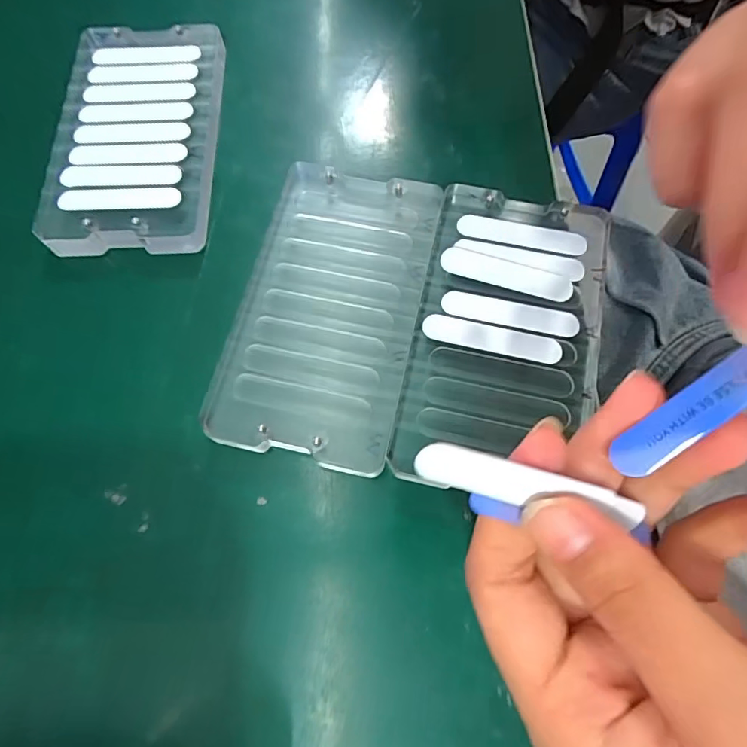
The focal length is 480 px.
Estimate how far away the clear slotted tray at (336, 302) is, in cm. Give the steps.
Endpoints: (320, 164), (256, 453)
Actual size ≈ 11.8 cm
Size in pixels = √((320 − 256)² + (453 − 164)²) = 296 px
Depth = focal length × actual size / size in pixels = 480 × 11.8 / 296 = 19.1 cm
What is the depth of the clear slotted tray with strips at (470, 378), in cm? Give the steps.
Endpoints: (475, 187), (416, 481)
Actual size ≈ 11.6 cm
Size in pixels = √((475 − 416)² + (481 − 187)²) = 300 px
Depth = focal length × actual size / size in pixels = 480 × 11.6 / 300 = 18.6 cm
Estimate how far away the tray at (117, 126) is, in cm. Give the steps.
Endpoints: (102, 26), (102, 256)
Actual size ≈ 10.6 cm
Size in pixels = 256 − 26 = 230 px
Depth = focal length × actual size / size in pixels = 480 × 10.6 / 230 = 22.1 cm
